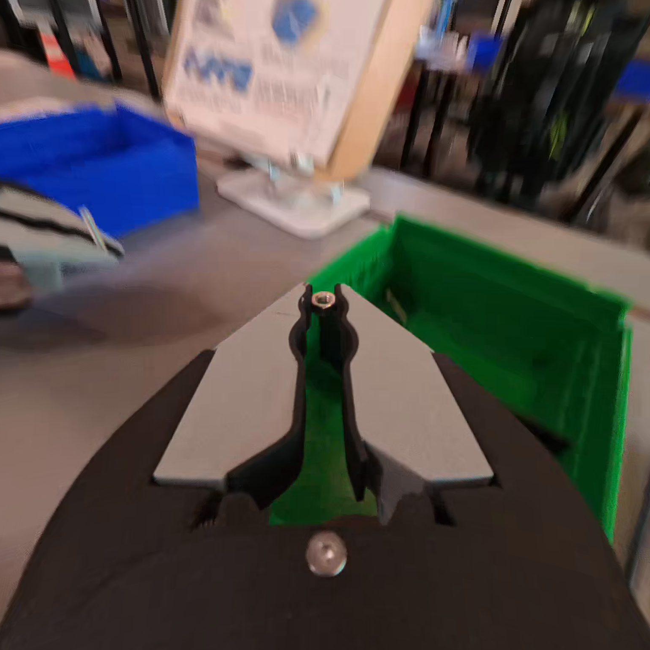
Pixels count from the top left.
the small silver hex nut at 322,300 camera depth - 135 millimetres.
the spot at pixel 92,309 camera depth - 365 millimetres.
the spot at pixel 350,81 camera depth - 358 millimetres.
